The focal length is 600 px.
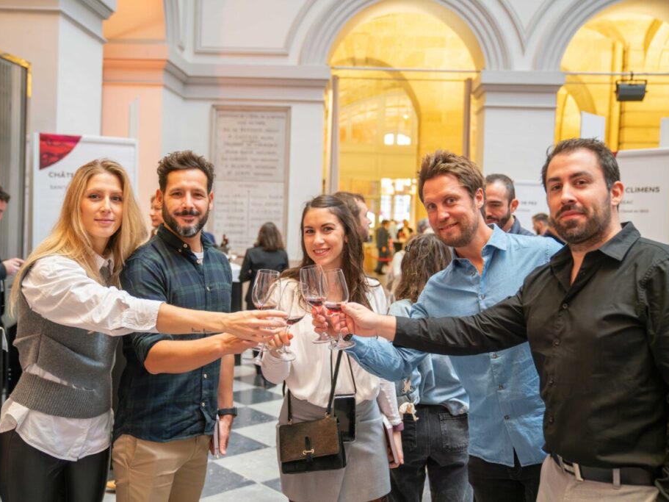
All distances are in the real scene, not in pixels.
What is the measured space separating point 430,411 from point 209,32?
7750 millimetres

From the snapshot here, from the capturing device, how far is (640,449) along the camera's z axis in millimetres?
1412

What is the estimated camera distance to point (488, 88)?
28.2ft

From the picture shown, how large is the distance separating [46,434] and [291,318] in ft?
2.84

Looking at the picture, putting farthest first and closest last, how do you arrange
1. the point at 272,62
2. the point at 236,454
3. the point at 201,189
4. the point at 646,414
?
the point at 272,62, the point at 236,454, the point at 201,189, the point at 646,414

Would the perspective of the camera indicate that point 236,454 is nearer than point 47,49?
Yes

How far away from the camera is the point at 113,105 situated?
25.9ft

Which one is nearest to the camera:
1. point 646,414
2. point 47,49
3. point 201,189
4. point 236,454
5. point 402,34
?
point 646,414

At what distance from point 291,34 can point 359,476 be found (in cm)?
782

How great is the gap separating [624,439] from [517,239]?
89cm

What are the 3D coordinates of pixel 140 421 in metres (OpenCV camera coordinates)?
(-0.63, 0.55, 1.92)

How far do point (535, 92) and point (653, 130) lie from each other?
7.25 metres

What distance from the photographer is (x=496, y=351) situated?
193 cm

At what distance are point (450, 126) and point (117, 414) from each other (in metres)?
14.7

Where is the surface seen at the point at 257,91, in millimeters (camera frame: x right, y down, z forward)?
(-1138, -2350, 8768)

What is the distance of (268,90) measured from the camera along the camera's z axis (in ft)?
28.7

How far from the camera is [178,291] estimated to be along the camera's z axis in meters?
1.99

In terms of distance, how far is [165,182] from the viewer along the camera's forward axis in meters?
2.08

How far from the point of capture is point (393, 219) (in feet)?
50.4

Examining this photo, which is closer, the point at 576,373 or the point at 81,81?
the point at 576,373

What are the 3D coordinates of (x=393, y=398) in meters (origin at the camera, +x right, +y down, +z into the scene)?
(0.22, 0.54, 2.20)

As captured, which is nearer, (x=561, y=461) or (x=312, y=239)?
(x=561, y=461)

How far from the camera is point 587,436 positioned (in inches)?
56.9
